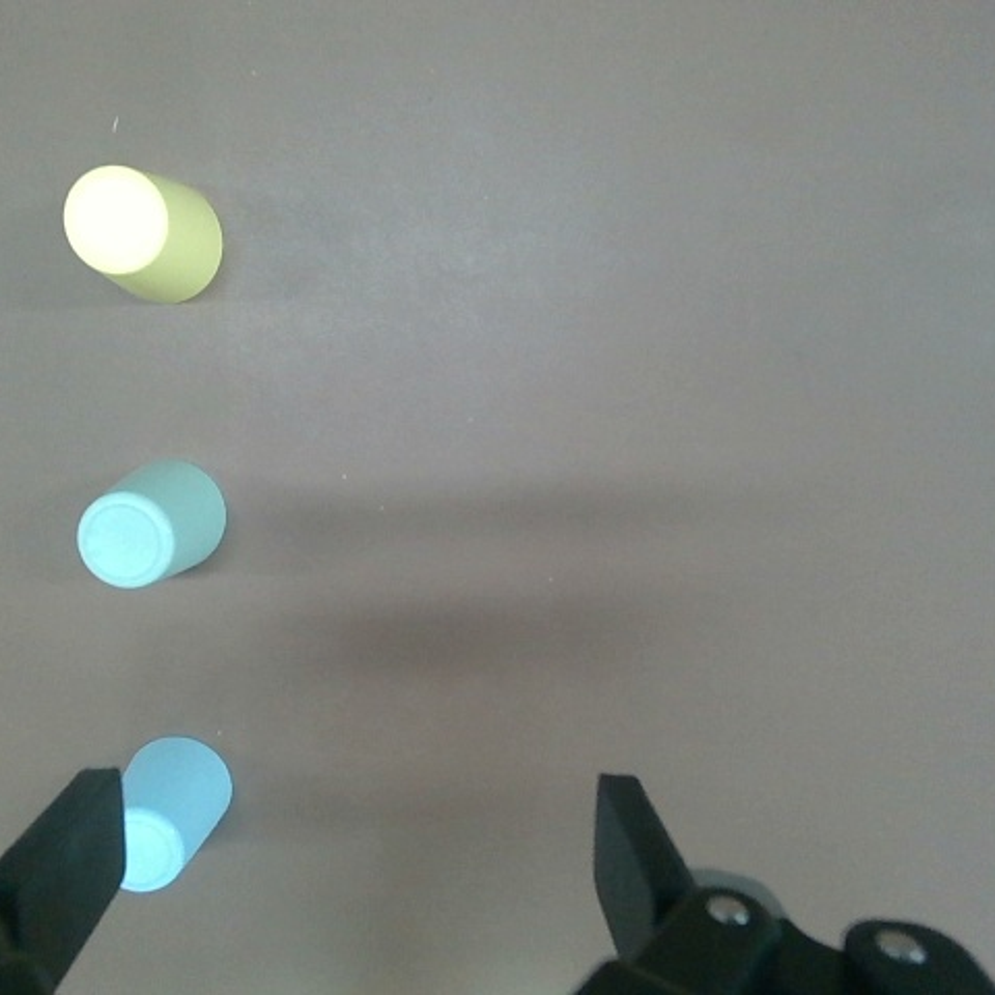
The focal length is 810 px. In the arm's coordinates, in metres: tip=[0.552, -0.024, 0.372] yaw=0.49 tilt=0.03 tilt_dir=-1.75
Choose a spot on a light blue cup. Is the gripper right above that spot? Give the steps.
Light blue cup: pixel (160, 519)
Going straight down, the gripper lands at: (409, 513)
Error right in the image ~ -0.140 m
Error up in the image ~ 0.010 m
Image right, in the arm's axes = (cos(yaw), sin(yaw)) = (cos(0.49), sin(0.49)) = (0.882, 0.471)
Image up, in the arm's axes = (-sin(yaw), cos(yaw)) = (-0.471, 0.882)
Move = error right * image right + error up * image up = -0.140 * (0.882, 0.471) + 0.010 * (-0.471, 0.882) = (-0.128, -0.057) m
New position = tip + move = (0.552, -0.024) + (-0.128, -0.057) = (0.424, -0.081) m
Length of the move = sqrt((-0.128)**2 + (-0.057)**2) = 0.140 m
Lined up (within 0.02 m)? 0.140 >= 0.02, so no
